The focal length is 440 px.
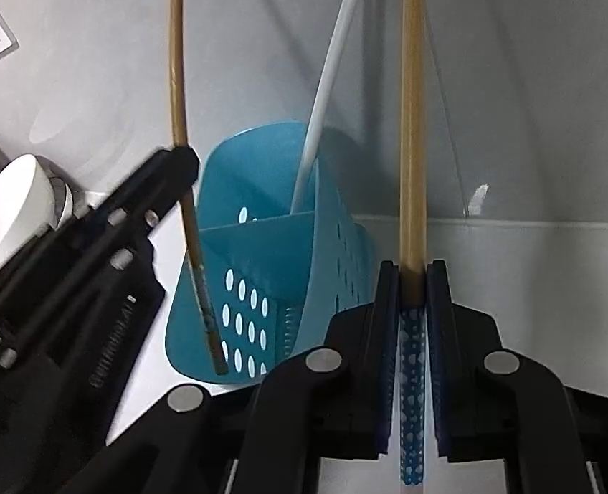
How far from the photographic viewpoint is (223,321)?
270mm

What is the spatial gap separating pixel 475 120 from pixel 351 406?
209 millimetres

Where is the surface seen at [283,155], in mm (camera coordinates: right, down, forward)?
(-14, -58, 283)

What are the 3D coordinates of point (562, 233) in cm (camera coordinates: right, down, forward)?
(18.9, -0.5, 28.6)

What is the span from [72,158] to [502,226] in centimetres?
49.3

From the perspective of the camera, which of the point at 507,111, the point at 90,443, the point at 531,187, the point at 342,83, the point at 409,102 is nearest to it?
the point at 90,443

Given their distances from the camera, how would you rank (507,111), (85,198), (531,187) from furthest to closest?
(85,198) → (531,187) → (507,111)

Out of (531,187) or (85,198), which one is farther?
(85,198)

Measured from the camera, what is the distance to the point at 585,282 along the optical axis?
0.262 m

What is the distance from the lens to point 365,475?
0.266 m

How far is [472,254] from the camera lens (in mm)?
312

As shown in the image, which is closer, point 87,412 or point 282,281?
point 87,412

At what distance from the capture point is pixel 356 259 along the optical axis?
297mm

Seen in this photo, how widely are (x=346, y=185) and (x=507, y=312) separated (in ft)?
0.500

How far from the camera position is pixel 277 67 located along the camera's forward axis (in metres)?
0.250

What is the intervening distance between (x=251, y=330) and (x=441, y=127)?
0.594ft

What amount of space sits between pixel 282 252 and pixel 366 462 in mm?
150

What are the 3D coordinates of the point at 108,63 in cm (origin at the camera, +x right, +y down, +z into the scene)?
(-16.4, -13.3, 30.6)

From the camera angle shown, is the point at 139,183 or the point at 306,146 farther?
the point at 306,146

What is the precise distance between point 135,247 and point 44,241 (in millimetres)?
56

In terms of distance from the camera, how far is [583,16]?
0.487 ft

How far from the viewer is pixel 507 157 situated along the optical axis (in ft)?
0.816

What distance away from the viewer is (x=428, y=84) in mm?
222
